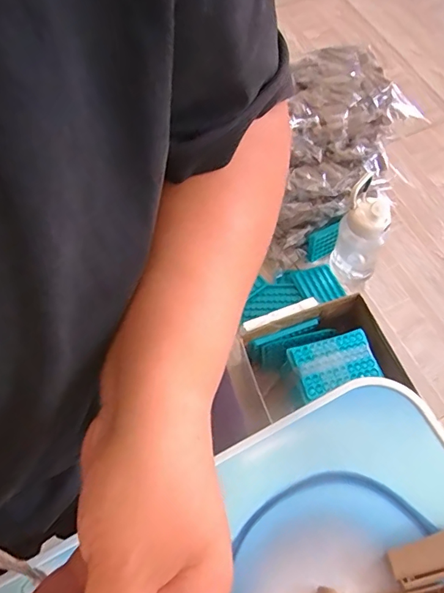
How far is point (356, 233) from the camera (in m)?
0.834
